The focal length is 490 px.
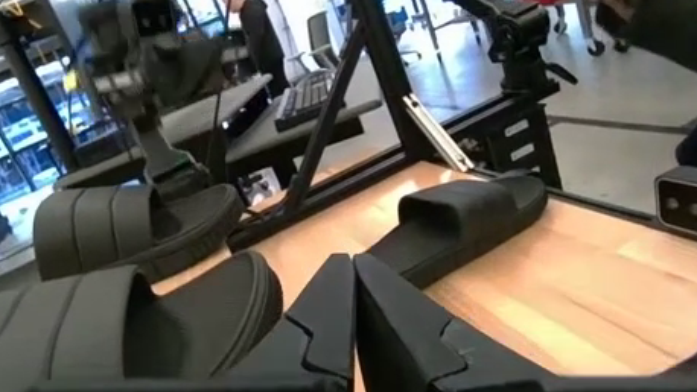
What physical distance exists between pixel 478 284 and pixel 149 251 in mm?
285

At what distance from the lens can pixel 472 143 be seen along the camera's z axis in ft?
2.675

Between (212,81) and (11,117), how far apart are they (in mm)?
4884

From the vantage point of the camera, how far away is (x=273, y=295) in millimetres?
201

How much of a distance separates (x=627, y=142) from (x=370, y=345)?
9.723ft

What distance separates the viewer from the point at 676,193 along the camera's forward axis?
0.408 meters

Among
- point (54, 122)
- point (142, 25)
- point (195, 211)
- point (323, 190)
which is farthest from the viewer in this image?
point (54, 122)

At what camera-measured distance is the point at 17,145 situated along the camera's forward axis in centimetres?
429.7

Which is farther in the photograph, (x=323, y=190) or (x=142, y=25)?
(x=323, y=190)

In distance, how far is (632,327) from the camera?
356 mm

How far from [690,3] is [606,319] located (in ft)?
1.573

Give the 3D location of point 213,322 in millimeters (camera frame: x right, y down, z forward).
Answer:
(-53, 50, 192)

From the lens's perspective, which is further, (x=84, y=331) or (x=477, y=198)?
(x=477, y=198)

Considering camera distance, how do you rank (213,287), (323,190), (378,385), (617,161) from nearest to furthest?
(378,385)
(213,287)
(323,190)
(617,161)

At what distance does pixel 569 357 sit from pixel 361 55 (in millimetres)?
533

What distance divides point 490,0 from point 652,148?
82.78 inches

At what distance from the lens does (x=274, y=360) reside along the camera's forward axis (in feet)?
0.200

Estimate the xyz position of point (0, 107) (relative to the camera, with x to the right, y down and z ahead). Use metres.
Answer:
(-3.211, -0.822, 4.223)

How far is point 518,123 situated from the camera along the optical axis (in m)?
0.838

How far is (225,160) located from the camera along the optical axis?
39.47 inches

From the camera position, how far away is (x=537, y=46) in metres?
0.823

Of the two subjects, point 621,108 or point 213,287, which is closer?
point 213,287

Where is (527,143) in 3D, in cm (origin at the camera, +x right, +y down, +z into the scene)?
(29.5, -8.8, 84.8)
